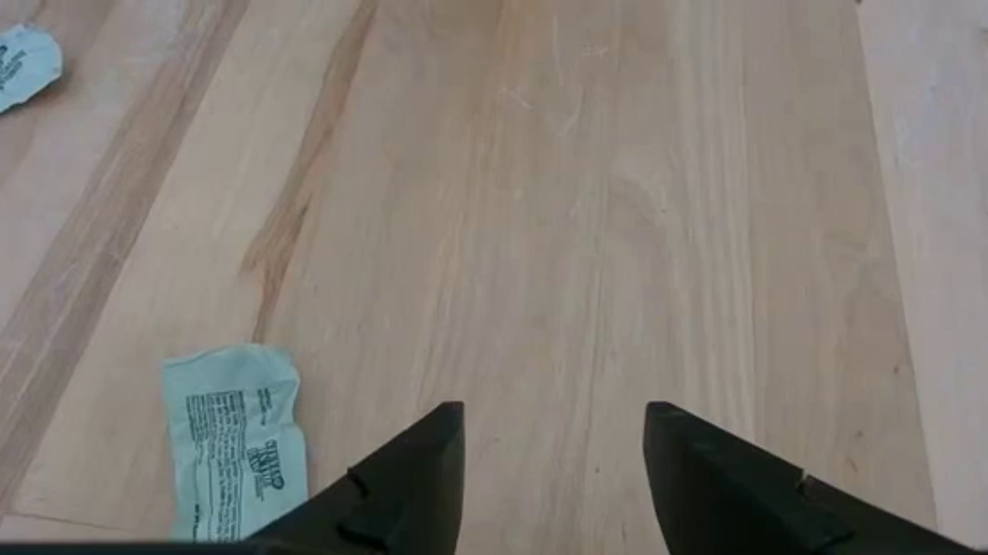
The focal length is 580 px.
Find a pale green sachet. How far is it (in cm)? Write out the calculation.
Pixel: (233, 384)
Edge pixels: (173, 447), (303, 437)
Size in pixels = √((303 - 173)² + (447 - 437)²) = 130 px
Real size ≈ 3.3 cm
Depth = focal length · real size / size in pixels = 580 · 3.3 / 130 = 14.7 cm
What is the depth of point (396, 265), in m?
0.17
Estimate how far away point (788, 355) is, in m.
0.17
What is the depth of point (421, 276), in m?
0.17
